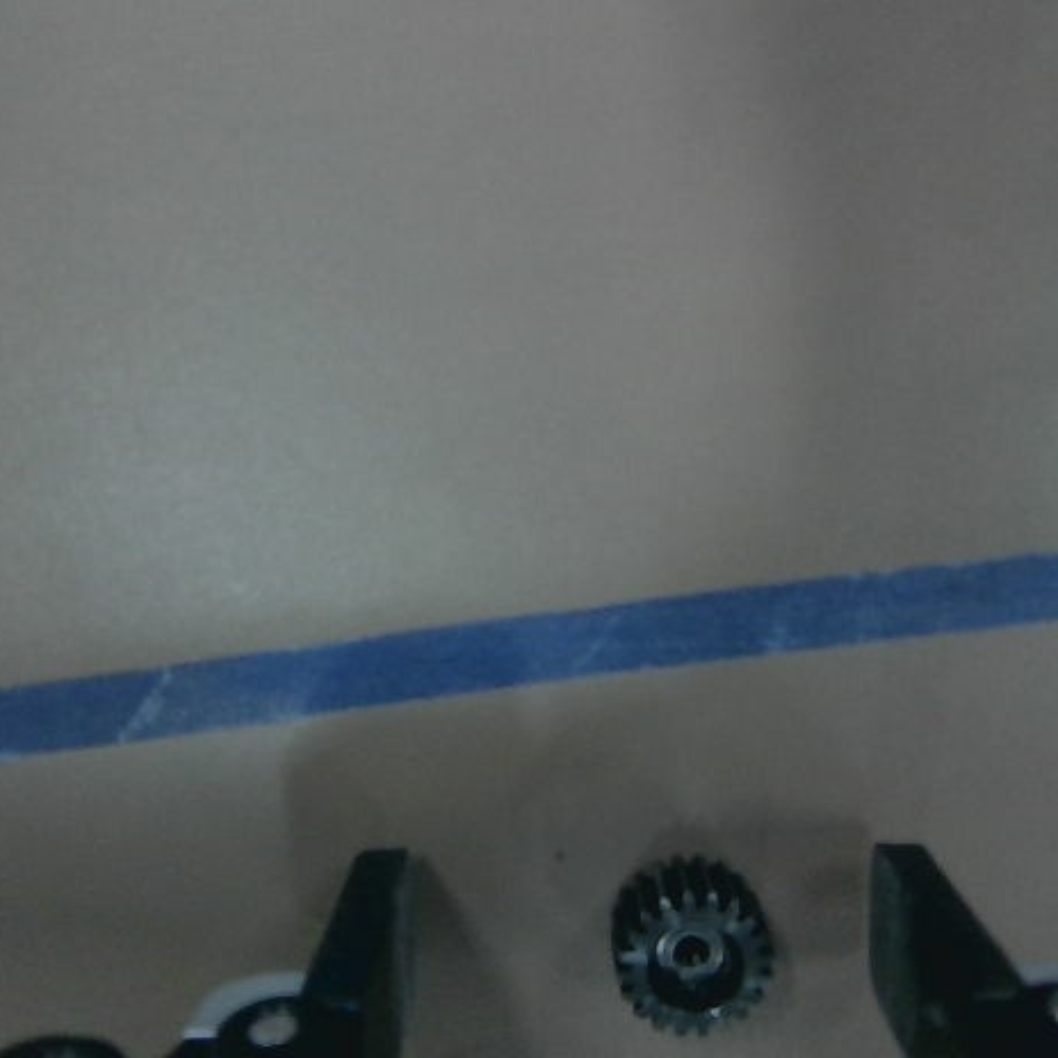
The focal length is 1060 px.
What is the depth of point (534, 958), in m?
0.15
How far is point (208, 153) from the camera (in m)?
0.14
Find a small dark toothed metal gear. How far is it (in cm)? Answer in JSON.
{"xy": [689, 926], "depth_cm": 14.9}
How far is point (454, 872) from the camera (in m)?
0.15
